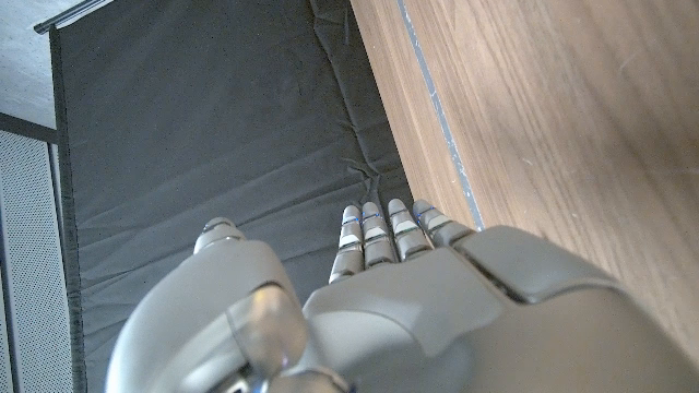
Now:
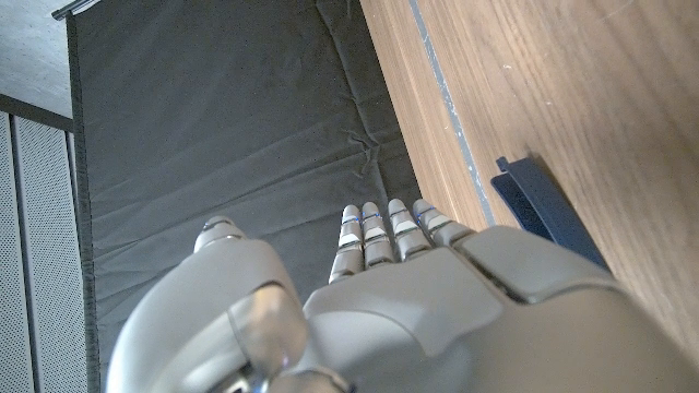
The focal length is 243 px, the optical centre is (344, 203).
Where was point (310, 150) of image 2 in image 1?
[309, 178]
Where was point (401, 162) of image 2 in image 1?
[401, 192]
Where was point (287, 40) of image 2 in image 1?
[285, 64]
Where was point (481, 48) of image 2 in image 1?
[497, 132]
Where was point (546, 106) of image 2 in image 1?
[571, 218]
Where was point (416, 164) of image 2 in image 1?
[417, 197]
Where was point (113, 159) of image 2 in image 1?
[101, 184]
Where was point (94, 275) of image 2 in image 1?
[81, 308]
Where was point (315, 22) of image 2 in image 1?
[313, 46]
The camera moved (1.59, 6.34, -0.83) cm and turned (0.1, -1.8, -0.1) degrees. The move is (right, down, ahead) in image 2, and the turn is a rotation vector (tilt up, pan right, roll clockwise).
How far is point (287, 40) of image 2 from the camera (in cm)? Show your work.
Match in image 1: (285, 64)
Lens distortion: small, but non-square pixels can throw off triangulation
Estimated depth ≈ 61.8 cm
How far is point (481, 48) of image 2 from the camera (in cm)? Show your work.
Match in image 1: (497, 132)
Lens distortion: small, but non-square pixels can throw off triangulation
Estimated depth ≈ 19.4 cm
